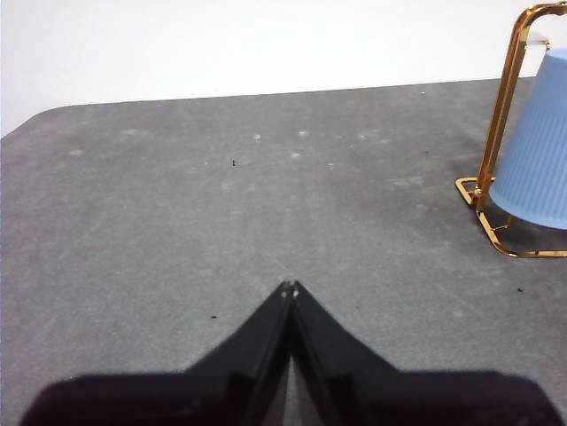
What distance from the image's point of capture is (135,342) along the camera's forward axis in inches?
10.69

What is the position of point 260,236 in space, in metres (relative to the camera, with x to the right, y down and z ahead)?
(-0.026, 0.021, 0.362)

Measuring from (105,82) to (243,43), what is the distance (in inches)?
9.29

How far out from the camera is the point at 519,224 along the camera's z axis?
14.11 inches

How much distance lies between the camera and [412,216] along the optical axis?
379 mm

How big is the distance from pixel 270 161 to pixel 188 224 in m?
0.150

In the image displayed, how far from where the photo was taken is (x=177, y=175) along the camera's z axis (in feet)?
1.528

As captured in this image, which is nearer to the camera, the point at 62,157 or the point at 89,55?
the point at 62,157

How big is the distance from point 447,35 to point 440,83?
0.076 m

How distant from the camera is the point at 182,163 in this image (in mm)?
490

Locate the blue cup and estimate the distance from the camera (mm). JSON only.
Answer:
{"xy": [536, 160], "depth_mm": 277}

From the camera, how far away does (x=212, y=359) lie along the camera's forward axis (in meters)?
0.083

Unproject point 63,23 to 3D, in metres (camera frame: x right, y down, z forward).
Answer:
(-0.346, -0.290, 0.616)

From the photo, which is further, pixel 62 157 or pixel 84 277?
pixel 62 157

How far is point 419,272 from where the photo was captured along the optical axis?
1.033 ft

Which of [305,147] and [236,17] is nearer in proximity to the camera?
[305,147]

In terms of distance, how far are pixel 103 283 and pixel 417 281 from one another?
0.804ft

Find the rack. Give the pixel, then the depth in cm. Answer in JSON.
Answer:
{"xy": [500, 116], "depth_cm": 32.7}

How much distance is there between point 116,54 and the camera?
0.646 metres
